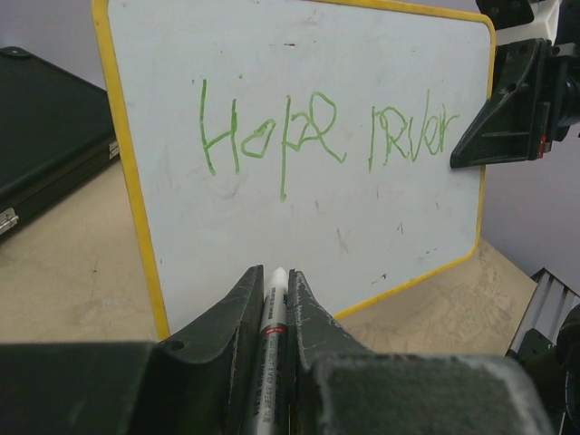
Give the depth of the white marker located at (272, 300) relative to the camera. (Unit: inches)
4.9
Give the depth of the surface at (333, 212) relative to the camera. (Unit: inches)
9.4
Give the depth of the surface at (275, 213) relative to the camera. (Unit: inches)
8.5
